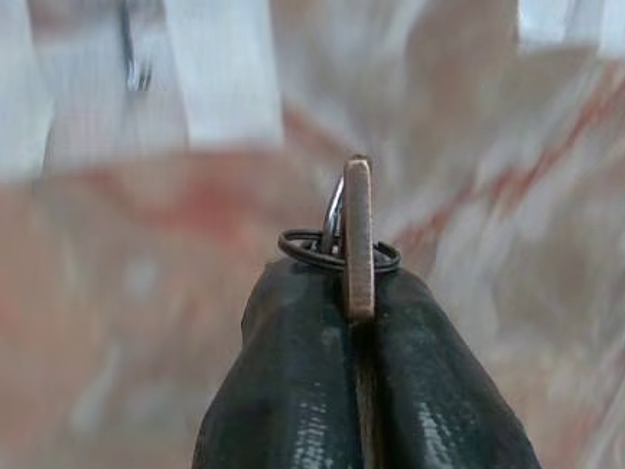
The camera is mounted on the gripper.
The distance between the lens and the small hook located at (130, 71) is 6.2 in.
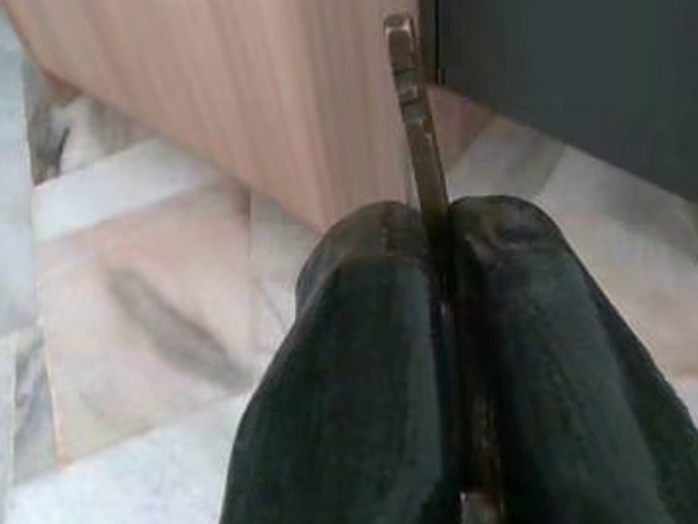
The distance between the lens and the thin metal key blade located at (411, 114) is 3.7 in.
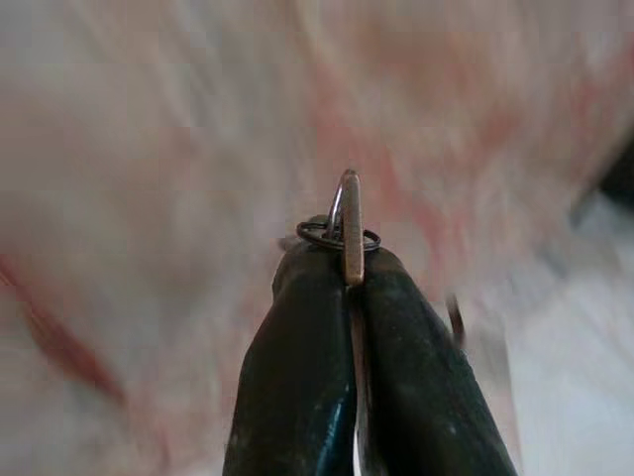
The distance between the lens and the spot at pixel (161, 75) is 5.7 in.
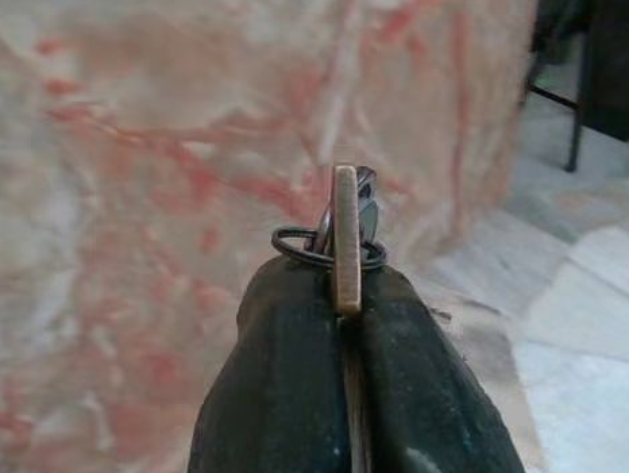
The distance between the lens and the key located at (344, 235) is 3.1 in.
